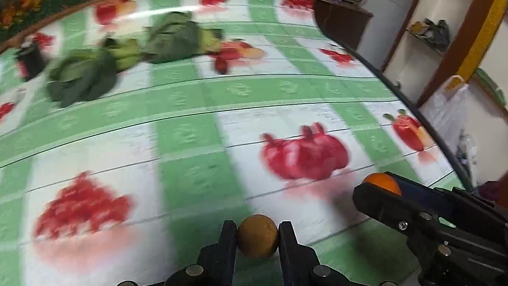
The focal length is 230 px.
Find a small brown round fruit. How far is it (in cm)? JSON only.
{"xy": [258, 236], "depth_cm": 11.2}
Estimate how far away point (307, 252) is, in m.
0.094
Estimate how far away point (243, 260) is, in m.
0.138
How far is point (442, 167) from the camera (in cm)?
23.6
